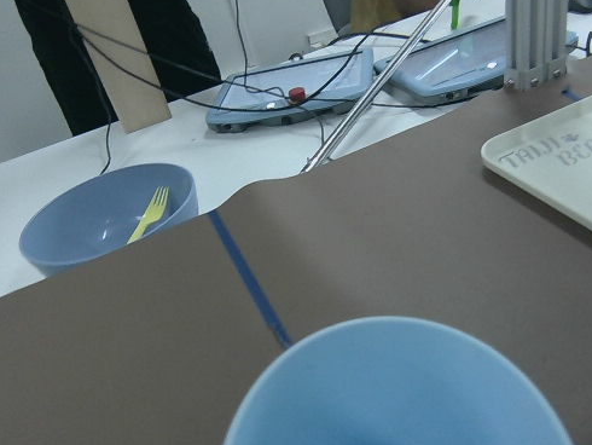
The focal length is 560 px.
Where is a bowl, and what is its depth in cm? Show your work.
Location: (87, 223)
Endpoints: (21, 248), (192, 176)
Apparent size = sqrt((192 - 21)^2 + (248 - 176)^2) = 186 px
Real size ≈ 21.8 cm
Distance = focal length * real size / apparent size = 560 * 21.8 / 186 = 65.6 cm
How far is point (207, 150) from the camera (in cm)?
93.5
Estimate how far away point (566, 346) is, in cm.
37.8
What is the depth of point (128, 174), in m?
0.77
